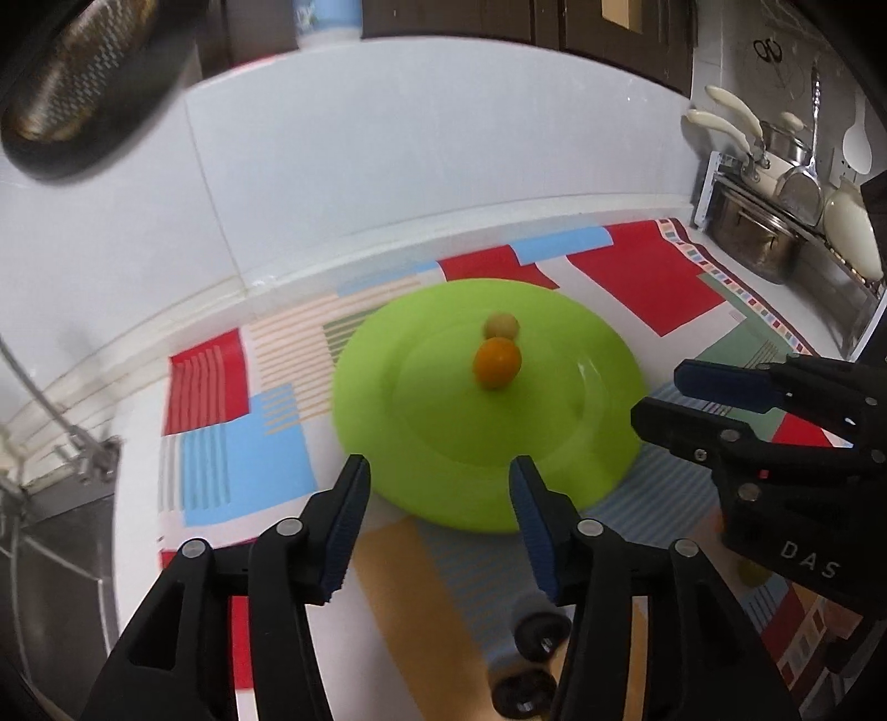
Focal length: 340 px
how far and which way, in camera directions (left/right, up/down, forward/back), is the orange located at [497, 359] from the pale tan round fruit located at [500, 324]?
0.9 cm left; 2.9 cm down; 3.6 cm back

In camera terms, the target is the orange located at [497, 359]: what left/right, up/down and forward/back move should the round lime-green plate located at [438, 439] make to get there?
3.9 cm right; 5.1 cm up; 1.0 cm forward

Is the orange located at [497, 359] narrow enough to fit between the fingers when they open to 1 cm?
nope

